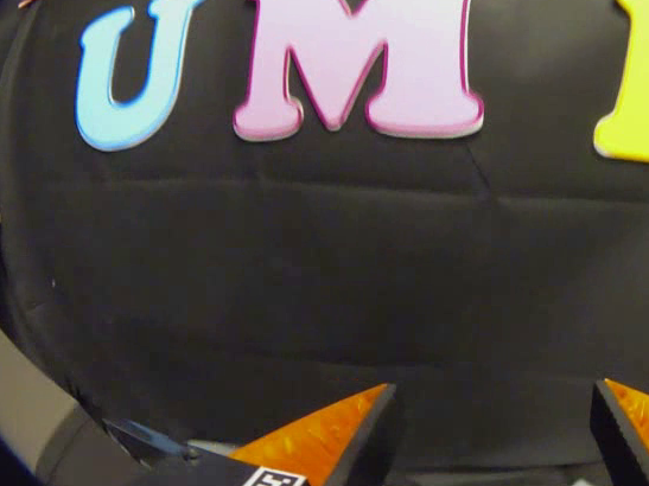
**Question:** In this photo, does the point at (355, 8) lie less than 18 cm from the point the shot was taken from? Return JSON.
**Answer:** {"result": false}

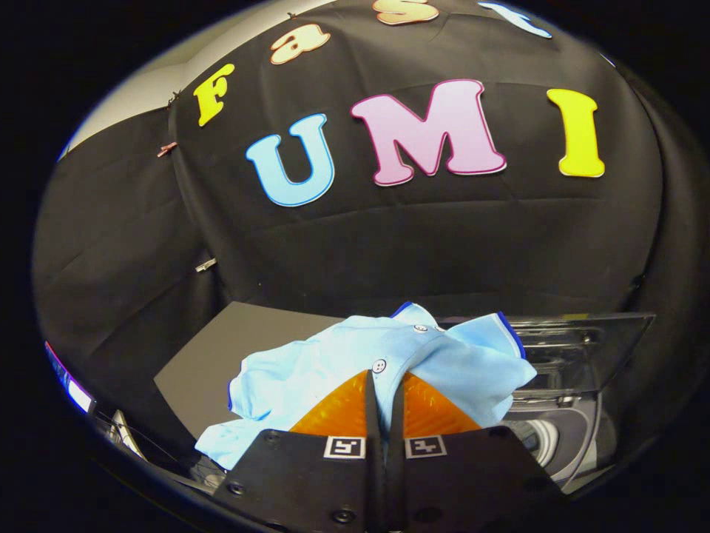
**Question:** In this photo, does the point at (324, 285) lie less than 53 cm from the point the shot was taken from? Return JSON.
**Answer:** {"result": false}

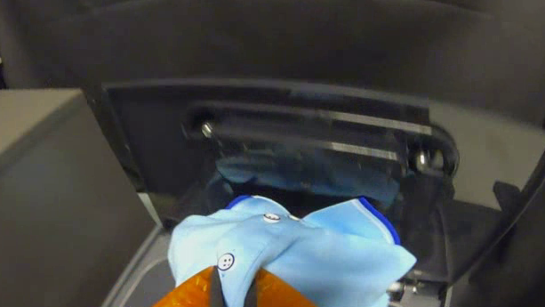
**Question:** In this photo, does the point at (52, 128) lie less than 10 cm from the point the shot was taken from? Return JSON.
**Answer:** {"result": false}

